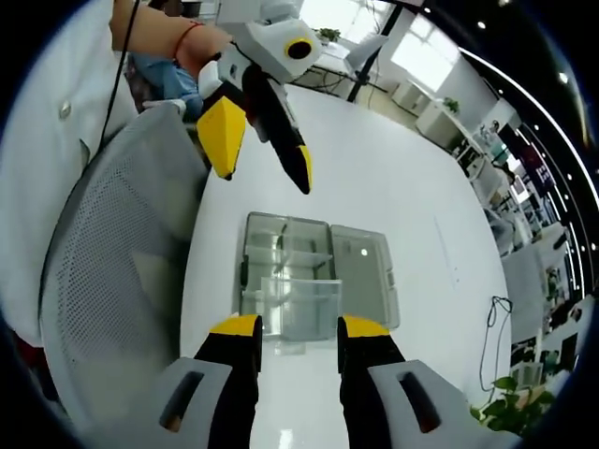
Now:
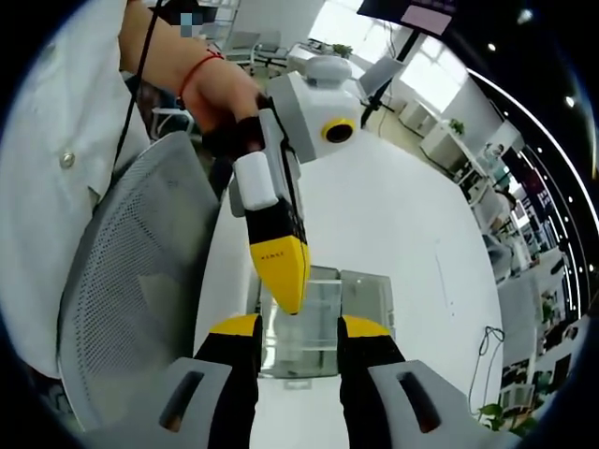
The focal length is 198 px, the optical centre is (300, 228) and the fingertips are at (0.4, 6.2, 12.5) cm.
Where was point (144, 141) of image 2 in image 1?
[133, 112]
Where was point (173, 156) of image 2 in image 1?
[161, 125]
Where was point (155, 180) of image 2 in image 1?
[144, 148]
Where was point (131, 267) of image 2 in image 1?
[119, 232]
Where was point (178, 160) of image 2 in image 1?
[165, 129]
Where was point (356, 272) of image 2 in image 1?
[349, 228]
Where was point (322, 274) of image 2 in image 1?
[311, 231]
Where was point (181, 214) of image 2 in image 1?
[168, 183]
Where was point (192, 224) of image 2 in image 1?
[180, 193]
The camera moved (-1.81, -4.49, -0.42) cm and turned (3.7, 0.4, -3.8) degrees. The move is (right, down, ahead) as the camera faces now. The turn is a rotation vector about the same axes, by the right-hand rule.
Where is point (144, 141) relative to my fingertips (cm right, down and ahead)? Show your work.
In image 1: (133, 112)
Lens distortion: too large to triangulate
Depth ≈ 16.7 cm
Right of the camera ≈ -18.8 cm
Down from the camera ≈ -10.6 cm
Offset = (right, down, depth) - fingertips = (-18.8, -10.6, 16.7) - (0.4, 6.2, 12.5) = (-19.2, -16.8, 4.2) cm
Is that point where the fingertips would close? no
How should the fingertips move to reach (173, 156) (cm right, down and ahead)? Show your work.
In image 1: (161, 125)
Lens distortion: too large to triangulate
Depth ≈ 20.4 cm
Right of the camera ≈ -16.2 cm
Down from the camera ≈ -9.3 cm
Offset = (right, down, depth) - fingertips = (-16.2, -9.3, 20.4) - (0.4, 6.2, 12.5) = (-16.6, -15.5, 7.9) cm
Is that point where the fingertips would close? no
